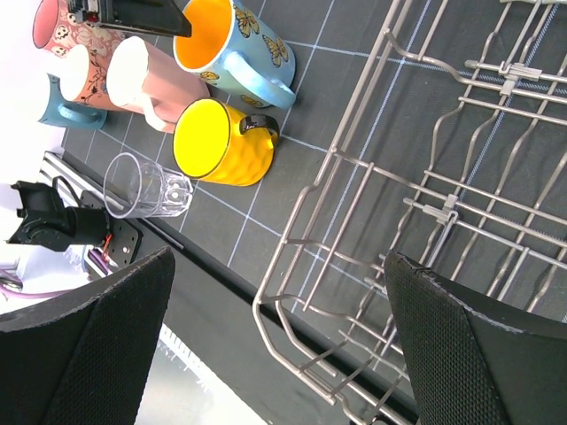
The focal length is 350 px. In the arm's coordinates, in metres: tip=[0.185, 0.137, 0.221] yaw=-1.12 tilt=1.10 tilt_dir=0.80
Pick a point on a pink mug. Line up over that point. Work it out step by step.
Pink mug: pixel (146, 83)
Where the gripper would land: (405, 254)
Error right in the image ≈ -0.249 m
Error up in the image ≈ 0.188 m
Image right, in the arm's axes = (cos(yaw), sin(yaw)) = (cos(-1.12), sin(-1.12)) = (0.436, -0.900)
Image up, in the arm's axes = (-sin(yaw), cos(yaw)) = (0.900, 0.436)
Move = error right × image right + error up × image up = -0.249 × (0.436, -0.900) + 0.188 × (0.900, 0.436) = (0.061, 0.306) m
Goal = tip + move = (0.185, 0.137) + (0.061, 0.306) = (0.246, 0.443) m
Distance to move = √(0.061² + 0.306²) = 0.312 m
Lined up already (within 0.02 m)? 0.312 ≥ 0.02, so no
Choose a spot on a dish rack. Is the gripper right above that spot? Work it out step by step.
Dish rack: pixel (465, 212)
Where the gripper would land: (405, 254)
Error right in the image ≈ 0.052 m
Error up in the image ≈ 0.036 m
Image right, in the arm's axes = (cos(yaw), sin(yaw)) = (cos(-1.12), sin(-1.12)) = (0.436, -0.900)
Image up, in the arm's axes = (-sin(yaw), cos(yaw)) = (0.900, 0.436)
Move = error right × image right + error up × image up = 0.052 × (0.436, -0.900) + 0.036 × (0.900, 0.436) = (0.055, -0.031) m
Goal = tip + move = (0.185, 0.137) + (0.055, -0.031) = (0.240, 0.106) m
Distance to move = √(0.055² + (-0.031)²) = 0.063 m
Lined up (within 0.02 m)? 0.063 ≥ 0.02, so no
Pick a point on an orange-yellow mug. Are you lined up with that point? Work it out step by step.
Orange-yellow mug: pixel (223, 145)
Where the gripper would land: (405, 254)
Error right in the image ≈ -0.153 m
Error up in the image ≈ 0.106 m
Image right, in the arm's axes = (cos(yaw), sin(yaw)) = (cos(-1.12), sin(-1.12)) = (0.436, -0.900)
Image up, in the arm's axes = (-sin(yaw), cos(yaw)) = (0.900, 0.436)
Move = error right × image right + error up × image up = -0.153 × (0.436, -0.900) + 0.106 × (0.900, 0.436) = (0.029, 0.184) m
Goal = tip + move = (0.185, 0.137) + (0.029, 0.184) = (0.214, 0.321) m
Distance to move = √(0.029² + 0.184²) = 0.186 m
Lined up (within 0.02 m)? 0.186 ≥ 0.02, so no
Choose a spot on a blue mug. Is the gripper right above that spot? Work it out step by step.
Blue mug: pixel (233, 50)
Where the gripper would land: (405, 254)
Error right in the image ≈ -0.120 m
Error up in the image ≈ 0.185 m
Image right, in the arm's axes = (cos(yaw), sin(yaw)) = (cos(-1.12), sin(-1.12)) = (0.436, -0.900)
Image up, in the arm's axes = (-sin(yaw), cos(yaw)) = (0.900, 0.436)
Move = error right × image right + error up × image up = -0.120 × (0.436, -0.900) + 0.185 × (0.900, 0.436) = (0.114, 0.189) m
Goal = tip + move = (0.185, 0.137) + (0.114, 0.189) = (0.299, 0.326) m
Distance to move = √(0.114² + 0.189²) = 0.221 m
Lined up (within 0.02 m)? 0.221 ≥ 0.02, so no
